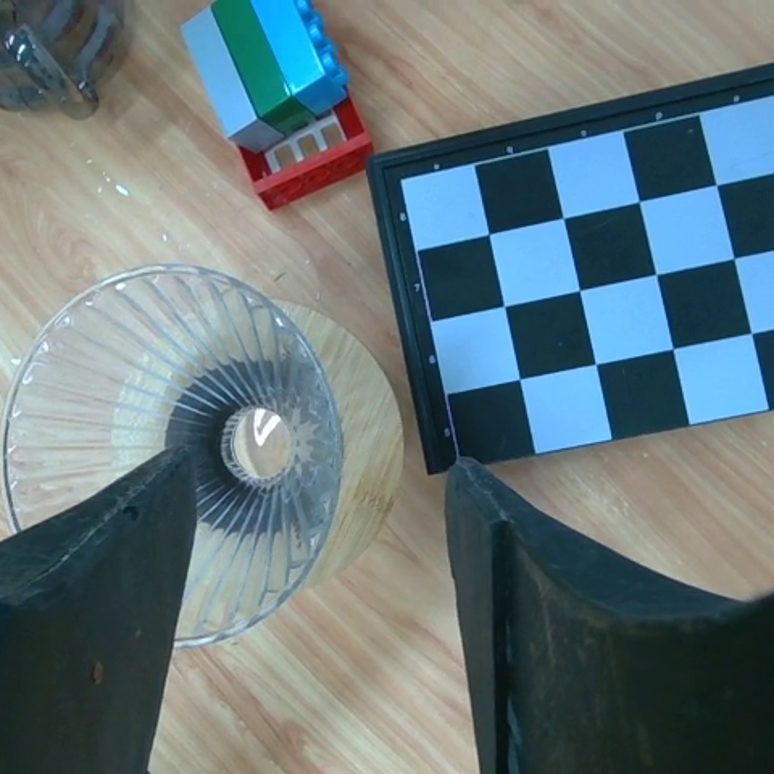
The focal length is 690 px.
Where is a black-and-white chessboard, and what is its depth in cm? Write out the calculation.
Position in the image: (736, 245)
Edge pixels: (700, 83), (765, 410)
Span in pixels = √((765 - 700)² + (410 - 83)²) = 333 px
Physical span ≈ 15.6 cm
Depth = focal length · physical span / span in pixels = 690 · 15.6 / 333 = 32.3 cm
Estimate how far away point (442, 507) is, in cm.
36.6
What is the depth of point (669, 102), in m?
0.326
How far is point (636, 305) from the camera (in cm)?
32.3
